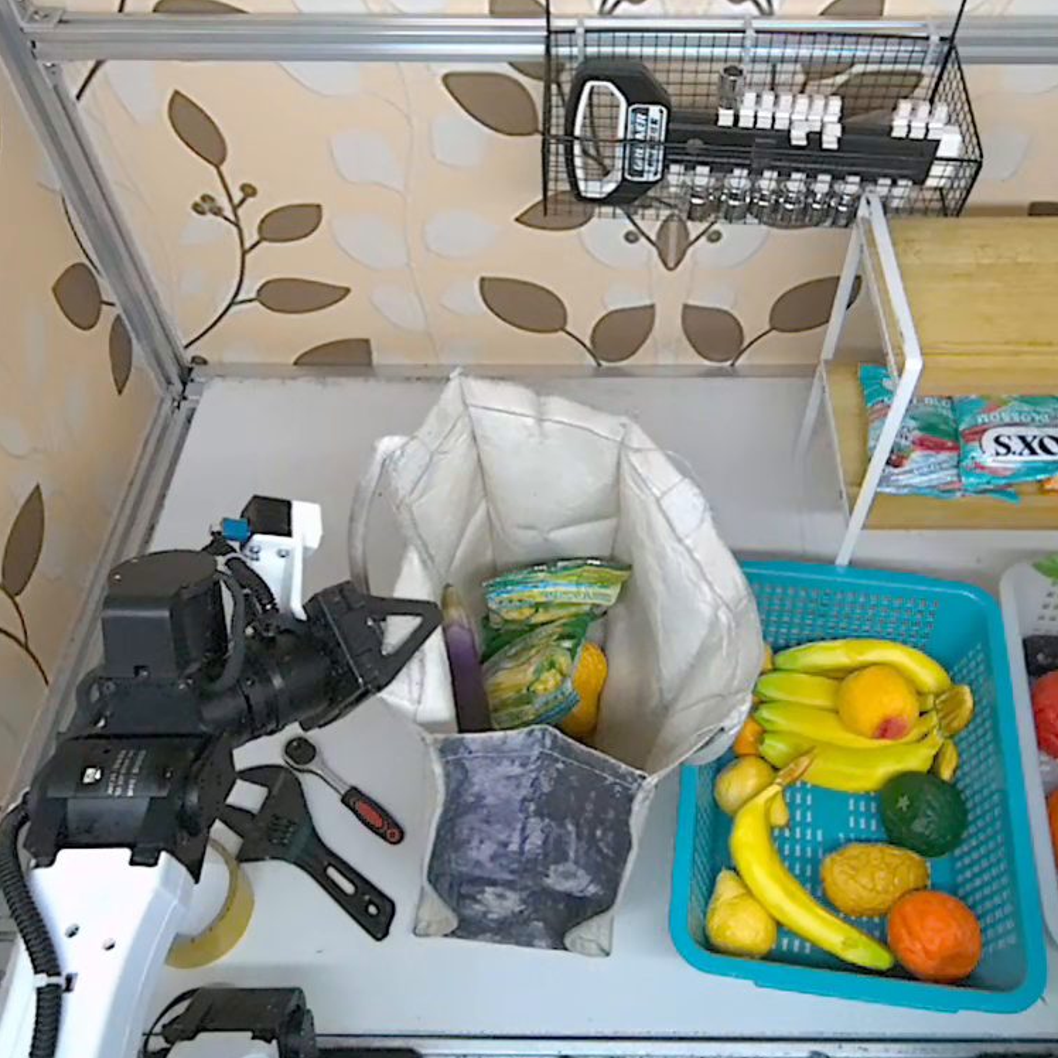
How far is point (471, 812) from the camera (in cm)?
69.7
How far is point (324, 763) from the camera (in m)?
0.92
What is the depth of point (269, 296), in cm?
118.8
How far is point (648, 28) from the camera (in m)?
0.92
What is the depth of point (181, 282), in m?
1.17
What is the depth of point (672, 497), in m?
0.78
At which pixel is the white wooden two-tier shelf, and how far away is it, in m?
(985, 375), 0.762 m
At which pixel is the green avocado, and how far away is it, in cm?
(922, 815), 83.1 cm
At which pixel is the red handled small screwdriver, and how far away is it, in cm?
(354, 799), 89.3 cm
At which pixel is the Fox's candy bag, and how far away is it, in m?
(1020, 447), 0.882 m
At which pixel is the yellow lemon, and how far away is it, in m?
(747, 775), 0.860 m
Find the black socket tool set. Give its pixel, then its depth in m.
(774, 153), 0.843 m
